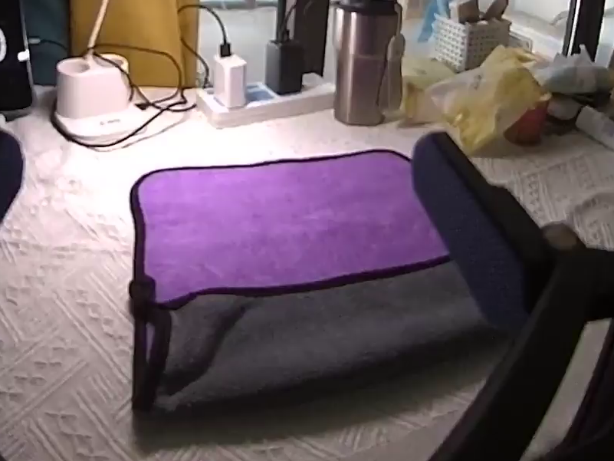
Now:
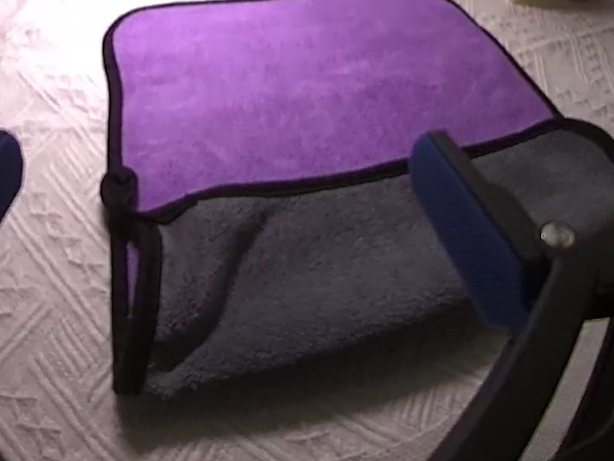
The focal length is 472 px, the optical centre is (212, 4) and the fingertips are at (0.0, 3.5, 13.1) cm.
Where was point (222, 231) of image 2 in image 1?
[213, 313]
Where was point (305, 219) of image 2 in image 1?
[272, 311]
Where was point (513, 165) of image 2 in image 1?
[440, 276]
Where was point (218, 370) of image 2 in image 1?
[205, 394]
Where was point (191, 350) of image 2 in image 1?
[188, 383]
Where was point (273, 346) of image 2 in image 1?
[243, 382]
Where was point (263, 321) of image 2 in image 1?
[238, 368]
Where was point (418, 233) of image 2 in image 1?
[355, 321]
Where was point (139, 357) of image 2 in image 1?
[151, 385]
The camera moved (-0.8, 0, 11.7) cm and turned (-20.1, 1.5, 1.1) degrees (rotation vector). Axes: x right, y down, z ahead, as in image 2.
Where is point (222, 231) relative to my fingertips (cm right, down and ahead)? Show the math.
In image 1: (213, 313)
Lens distortion: too large to triangulate
Estimated depth ~ 18.8 cm
Right of the camera ~ 0.5 cm
Down from the camera ~ 9.8 cm
From the fingertips = (right, down, depth) - fingertips = (0.5, 9.8, 18.8) - (0.0, 3.5, 13.1) = (0.5, 6.3, 5.7) cm
Would the fingertips close on that exact spot? no
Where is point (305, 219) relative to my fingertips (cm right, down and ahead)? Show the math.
In image 1: (272, 311)
Lens distortion: too large to triangulate
Estimated depth ~ 20.2 cm
Right of the camera ~ 4.4 cm
Down from the camera ~ 10.1 cm
From the fingertips = (right, down, depth) - fingertips = (4.4, 10.1, 20.2) - (0.0, 3.5, 13.1) = (4.4, 6.6, 7.1) cm
Would the fingertips close on that exact spot? no
